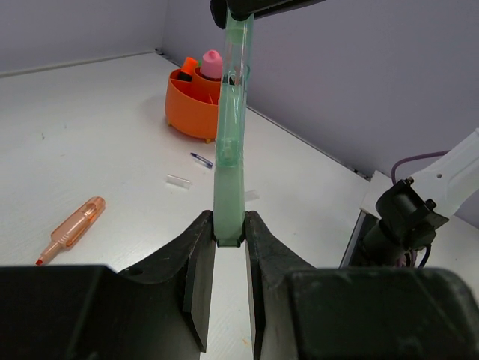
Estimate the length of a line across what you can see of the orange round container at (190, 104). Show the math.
Actual size ≈ 12.1 cm
Edge pixels: (189, 135), (193, 72)
Apparent size = sqrt((193 - 189)^2 + (135 - 72)^2) = 63 px
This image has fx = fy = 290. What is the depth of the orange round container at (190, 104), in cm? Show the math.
Depth = focal length * actual size / apparent size = 290 * 12.1 / 63 = 55.7 cm
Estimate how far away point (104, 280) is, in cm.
3.3
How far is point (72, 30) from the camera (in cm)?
65.8
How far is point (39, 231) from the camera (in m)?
0.357
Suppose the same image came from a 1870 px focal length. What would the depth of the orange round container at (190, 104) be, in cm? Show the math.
Depth = focal length * actual size / apparent size = 1870 * 12.1 / 63 = 359.2 cm
